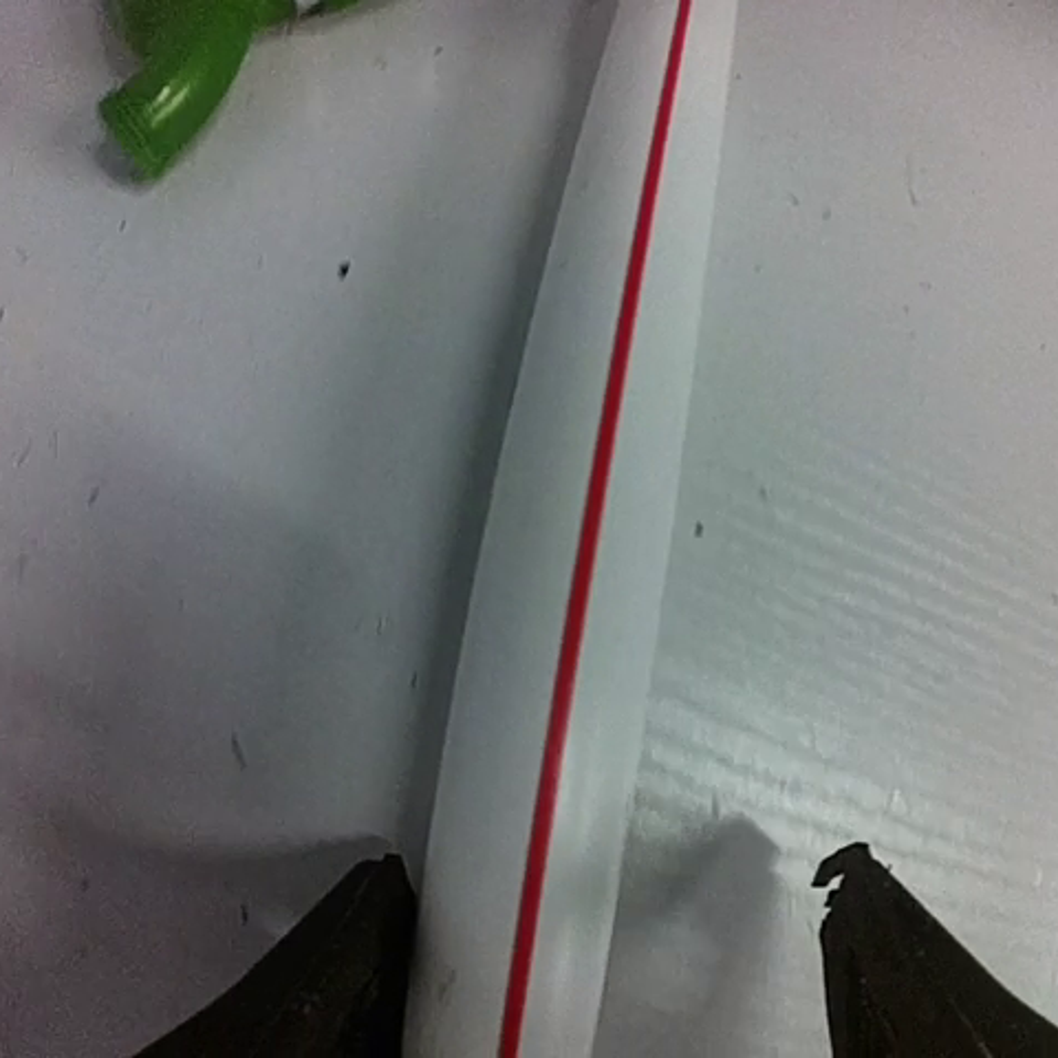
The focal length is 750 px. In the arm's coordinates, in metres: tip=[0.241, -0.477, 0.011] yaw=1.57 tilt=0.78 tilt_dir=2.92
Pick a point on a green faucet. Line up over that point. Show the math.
Green faucet: at (192, 42)
Where the gripper would land: (617, 883)
Error right in the picture ≈ -0.089 m
Error up in the picture ≈ 0.143 m
Picture right, in the arm's axes = (cos(yaw), sin(yaw)) = (cos(1.57), sin(1.57)) = (0.001, 1.000)
Picture up, in the arm's axes = (-sin(yaw), cos(yaw)) = (-1.000, 0.001)
Move = error right × picture right + error up × picture up = -0.089 × (0.001, 1.000) + 0.143 × (-1.000, 0.001) = (-0.143, -0.089) m
Target = tip + move = (0.241, -0.477) + (-0.143, -0.089) = (0.098, -0.566) m
Length of the move = √((-0.143)² + (-0.089)²) = 0.168 m
Already lined up (within 0.02 m)? 0.168 ≥ 0.02, so no
